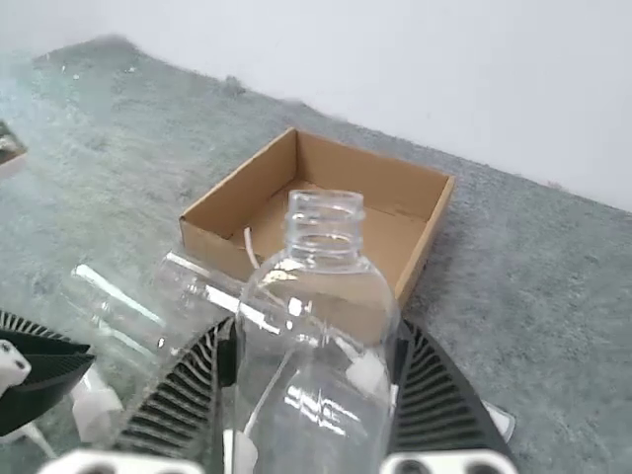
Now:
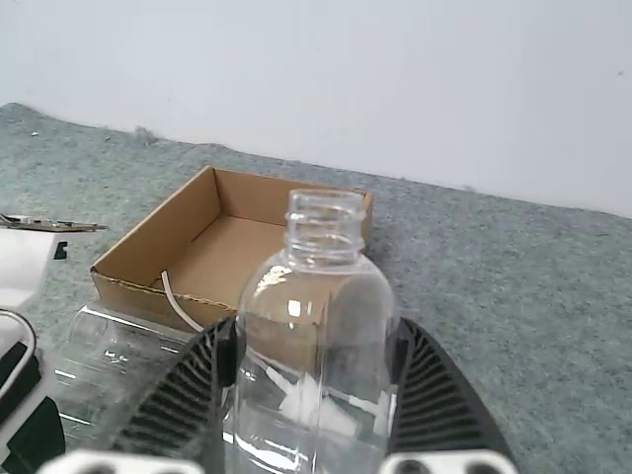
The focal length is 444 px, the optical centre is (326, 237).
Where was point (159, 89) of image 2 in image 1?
[252, 40]
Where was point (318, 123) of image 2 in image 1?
[407, 96]
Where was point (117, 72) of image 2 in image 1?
[214, 18]
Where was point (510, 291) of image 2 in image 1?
[585, 300]
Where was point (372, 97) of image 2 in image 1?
[470, 75]
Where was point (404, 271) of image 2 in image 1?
[477, 260]
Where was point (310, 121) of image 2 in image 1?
[399, 92]
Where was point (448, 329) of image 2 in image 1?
[516, 326]
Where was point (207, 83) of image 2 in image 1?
[301, 40]
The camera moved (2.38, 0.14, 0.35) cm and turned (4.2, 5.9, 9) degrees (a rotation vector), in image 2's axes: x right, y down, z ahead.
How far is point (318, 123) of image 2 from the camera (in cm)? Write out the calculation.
In image 1: (407, 96)
Lens distortion: small
Without the rotation = (407, 96) rotated by (-4.2, -5.9, -9) degrees = (340, 125)
Parallax in x = 340 - 318 = 22 px
Pixels from centre = 340 - 326 = 14 px
Depth = (focal length · move right - pixels from centre · move ahead) / parallax = (444 · 2.38 - 14 · 0.35) / 22 = (1056.72 - 4.9) / 22 = 1051.82 / 22 = 47.8 cm
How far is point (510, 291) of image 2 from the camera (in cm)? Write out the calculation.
In image 1: (585, 300)
Lens distortion: small
Without the rotation = (585, 300) rotated by (-4.2, -5.9, -9) degrees = (538, 293)
Parallax in x = 538 - 510 = 28 px
Pixels from centre = 538 - 326 = 212 px
Depth = (focal length · move right - pixels from centre · move ahead) / parallax = (444 · 2.38 - 212 · 0.35) / 28 = (1056.72 - 74.2) / 28 = 982.52 / 28 = 35.1 cm
